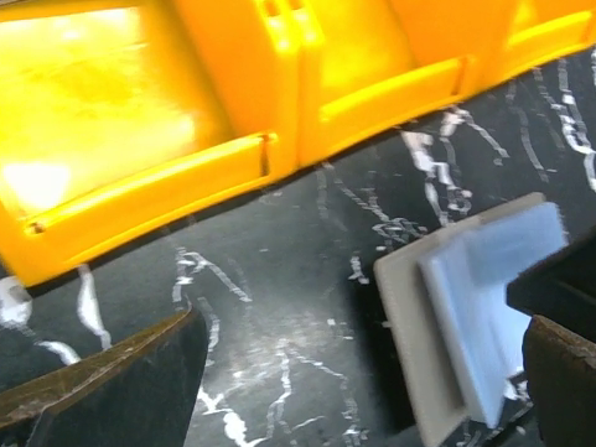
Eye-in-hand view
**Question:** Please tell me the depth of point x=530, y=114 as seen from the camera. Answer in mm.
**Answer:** 354mm.

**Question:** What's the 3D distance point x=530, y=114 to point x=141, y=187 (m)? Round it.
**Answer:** 0.27m.

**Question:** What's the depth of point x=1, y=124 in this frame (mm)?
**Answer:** 235mm.

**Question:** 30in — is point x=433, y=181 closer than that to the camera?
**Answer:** Yes.

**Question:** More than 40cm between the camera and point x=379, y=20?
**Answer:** No.

